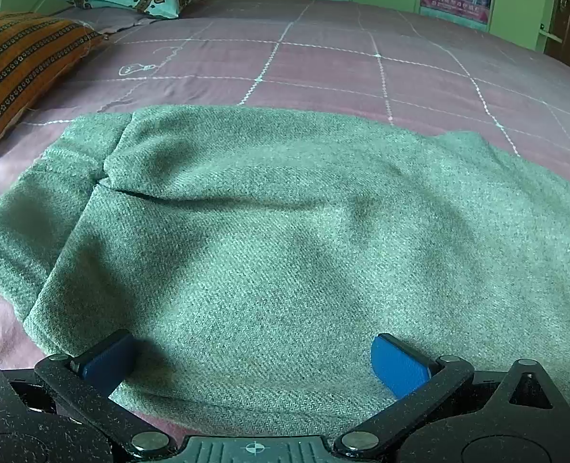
- Please tell me the depth of pixel (x=301, y=41) as seen from the camera. No need to be exact. Write numbers in words.
- twenty inches
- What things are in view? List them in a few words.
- Folded cloth, bed sheet, pillows, gripper, wall
- Which is at less depth: the pink checked bed sheet @ (x=351, y=55) or pixel (x=196, y=367)?
- pixel (x=196, y=367)
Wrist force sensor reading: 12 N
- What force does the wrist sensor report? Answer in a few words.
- 12 N
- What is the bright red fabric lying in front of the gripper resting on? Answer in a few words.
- The fabric is green, on a bed.
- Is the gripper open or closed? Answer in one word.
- Open
